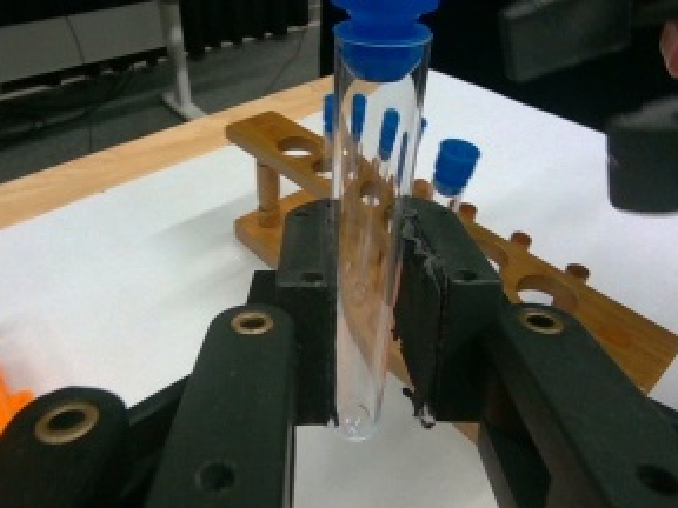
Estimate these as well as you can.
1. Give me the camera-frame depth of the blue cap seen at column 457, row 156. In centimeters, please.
Close to 20.0 centimeters.
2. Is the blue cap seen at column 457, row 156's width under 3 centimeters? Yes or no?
Yes
